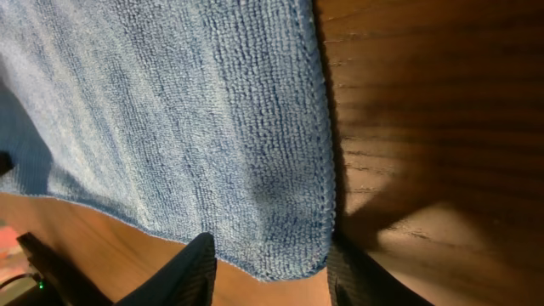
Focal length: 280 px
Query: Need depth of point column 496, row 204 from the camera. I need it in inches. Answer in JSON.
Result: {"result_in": 2.4}
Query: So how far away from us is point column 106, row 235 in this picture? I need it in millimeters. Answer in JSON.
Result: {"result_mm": 245}
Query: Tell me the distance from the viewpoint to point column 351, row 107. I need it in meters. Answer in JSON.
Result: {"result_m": 0.072}
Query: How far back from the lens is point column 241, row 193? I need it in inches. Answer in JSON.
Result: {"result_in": 4.3}
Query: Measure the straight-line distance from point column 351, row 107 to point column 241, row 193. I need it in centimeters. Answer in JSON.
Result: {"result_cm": 5.6}
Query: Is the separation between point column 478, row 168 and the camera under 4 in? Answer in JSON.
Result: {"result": true}
